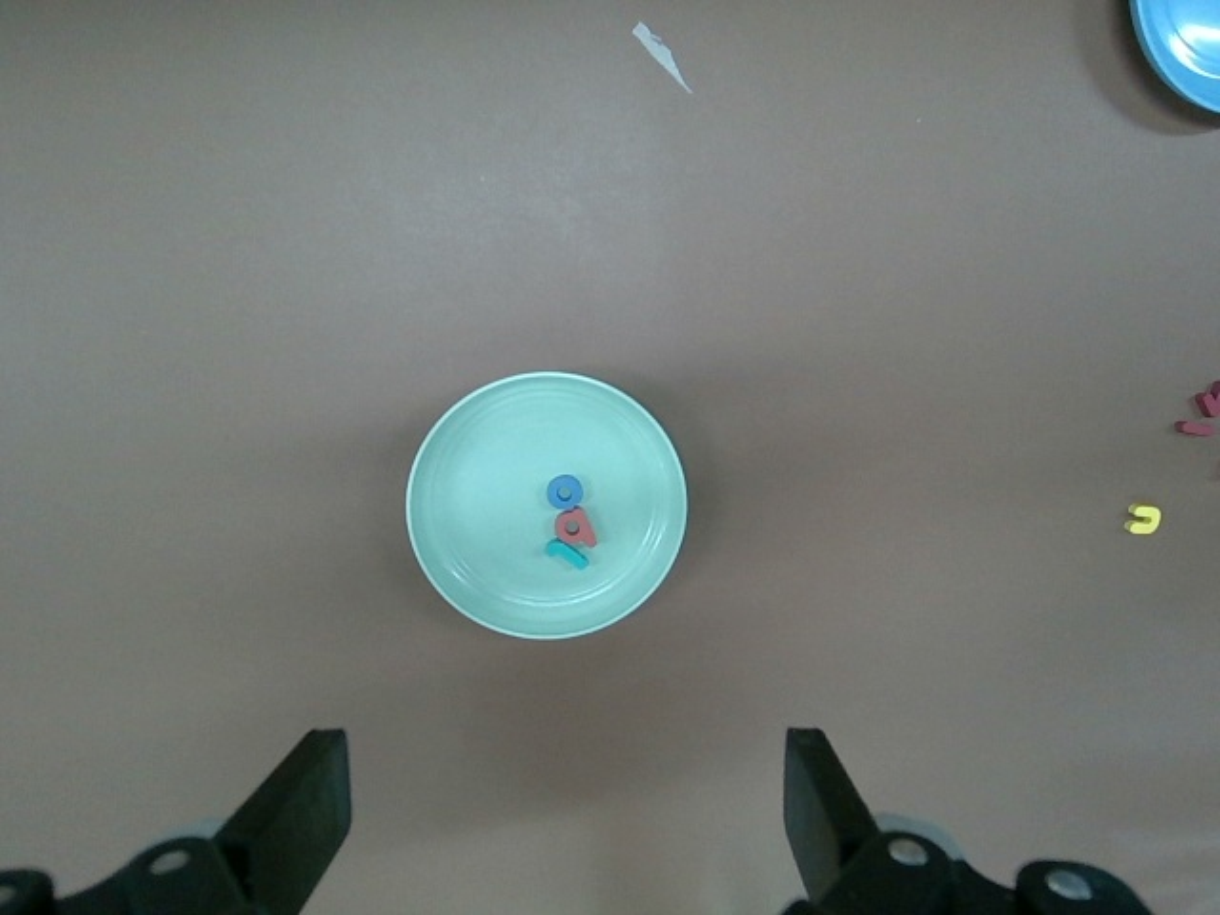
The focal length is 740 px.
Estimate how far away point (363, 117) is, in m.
0.48
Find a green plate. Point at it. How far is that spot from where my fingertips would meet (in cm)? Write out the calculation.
Where the fingertips would meet: at (569, 745), depth ~ 16.4 cm
Green plate: at (481, 515), depth ~ 54.2 cm
Ahead = object depth - fingertip depth = 54.2 - 16.4 = 37.8 cm
Right of the fingertips ~ -8.8 cm
Down from the fingertips ~ -2.6 cm
Distance = sqrt(ahead**2 + right**2 + down**2) = sqrt(37.8**2 + (-8.8)**2 + (-2.6)**2) = 38.9 cm
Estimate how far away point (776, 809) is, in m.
0.63
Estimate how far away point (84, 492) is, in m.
0.52
